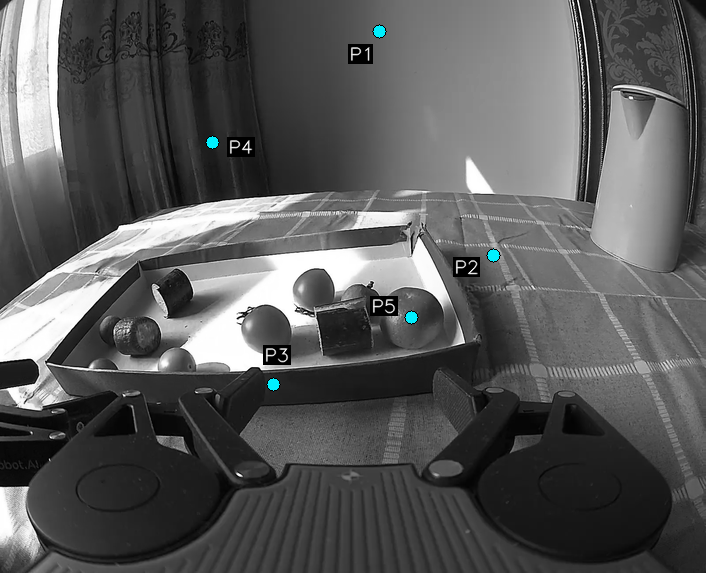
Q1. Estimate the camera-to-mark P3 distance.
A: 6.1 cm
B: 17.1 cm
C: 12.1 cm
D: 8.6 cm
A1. B

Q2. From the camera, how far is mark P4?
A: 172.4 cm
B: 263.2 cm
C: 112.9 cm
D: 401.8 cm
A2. C

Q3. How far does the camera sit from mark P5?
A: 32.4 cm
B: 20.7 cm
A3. B

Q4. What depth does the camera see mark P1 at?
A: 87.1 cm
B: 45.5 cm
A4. A

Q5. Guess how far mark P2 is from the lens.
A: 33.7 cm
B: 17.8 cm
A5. A

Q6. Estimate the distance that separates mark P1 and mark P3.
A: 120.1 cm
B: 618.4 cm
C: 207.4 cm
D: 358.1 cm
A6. A

